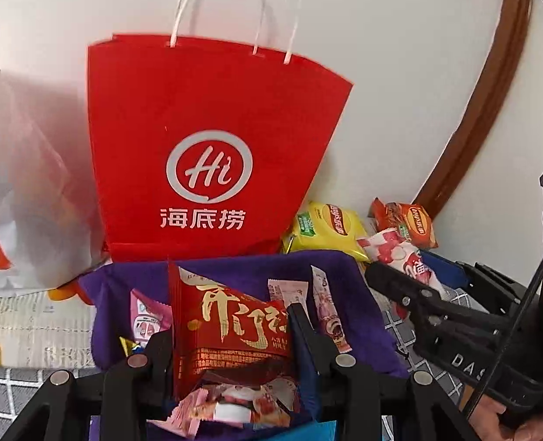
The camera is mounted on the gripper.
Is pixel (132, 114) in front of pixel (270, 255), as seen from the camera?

yes

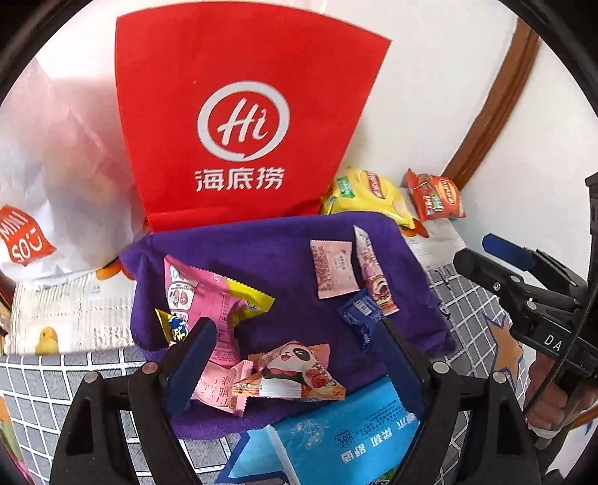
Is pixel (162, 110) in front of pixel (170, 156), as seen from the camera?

yes

